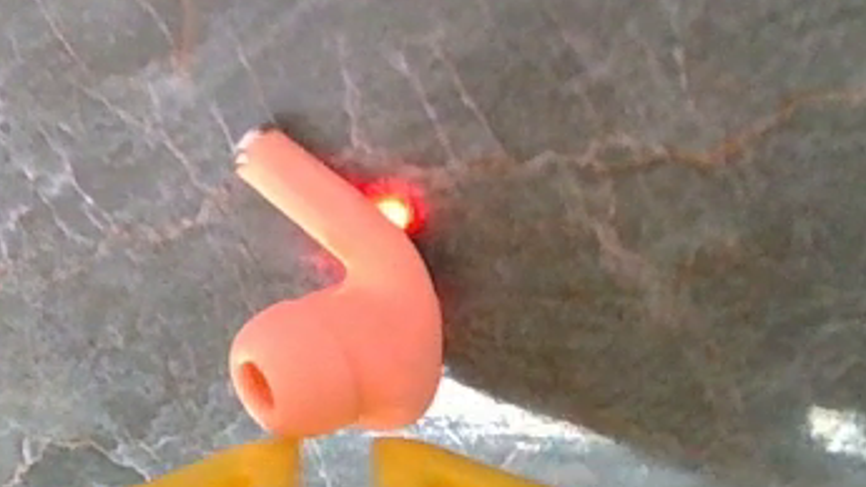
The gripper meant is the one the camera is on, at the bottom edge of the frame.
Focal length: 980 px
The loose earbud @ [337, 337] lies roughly 1.4 cm from the fingertips.
